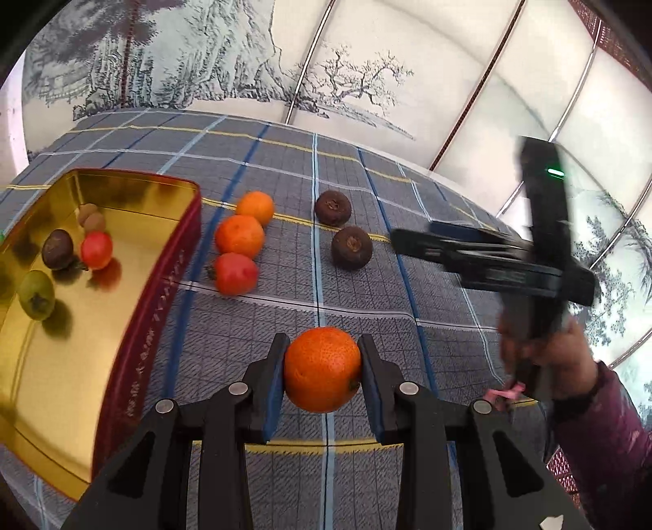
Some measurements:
[request] Hmm, which would you say is smaller in real life, the red tomato near (236, 273) or the dark brown fruit near (351, 247)?
1: the dark brown fruit
2: the red tomato
[reply] 2: the red tomato
[request] The dark brown fruit near (351, 247) is fixed in place; which horizontal direction should the red tomato near (236, 273) be shifted to reach it?
1: left
2: right
[reply] 2: right
